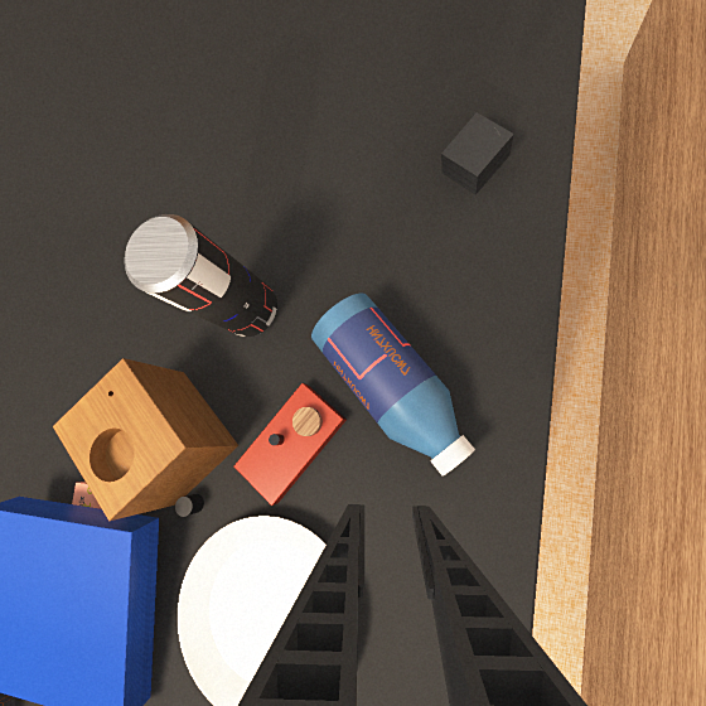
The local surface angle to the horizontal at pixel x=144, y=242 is 0°.
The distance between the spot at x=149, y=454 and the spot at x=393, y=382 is 18 centimetres.
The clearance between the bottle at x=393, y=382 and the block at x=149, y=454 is 11 centimetres.
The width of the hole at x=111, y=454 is 4 centimetres.
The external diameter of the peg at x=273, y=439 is 1 centimetre.
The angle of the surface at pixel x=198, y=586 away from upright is 59°.
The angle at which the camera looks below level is 73°.
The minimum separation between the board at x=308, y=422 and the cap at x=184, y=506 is 4 centimetres.
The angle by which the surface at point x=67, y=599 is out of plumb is 80°.
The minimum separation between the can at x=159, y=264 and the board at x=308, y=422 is 6 centimetres.
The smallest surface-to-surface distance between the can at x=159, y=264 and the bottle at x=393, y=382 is 5 centimetres.
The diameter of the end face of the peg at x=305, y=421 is 2 centimetres.
